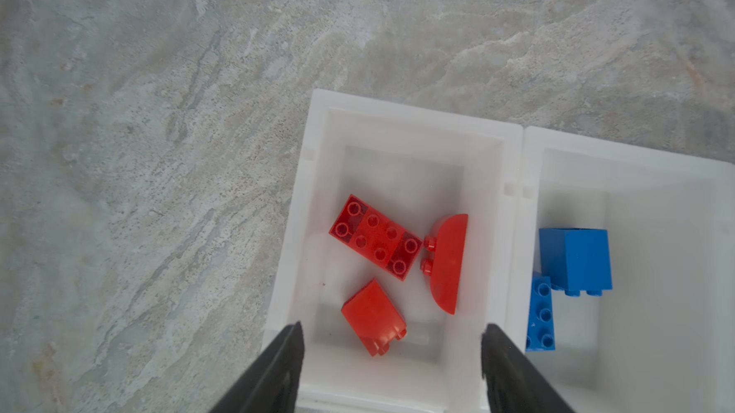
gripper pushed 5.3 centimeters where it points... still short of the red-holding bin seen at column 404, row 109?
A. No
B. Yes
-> B. Yes
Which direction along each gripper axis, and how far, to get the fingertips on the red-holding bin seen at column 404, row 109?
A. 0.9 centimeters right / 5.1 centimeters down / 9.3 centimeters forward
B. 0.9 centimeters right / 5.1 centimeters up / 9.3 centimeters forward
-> B. 0.9 centimeters right / 5.1 centimeters up / 9.3 centimeters forward
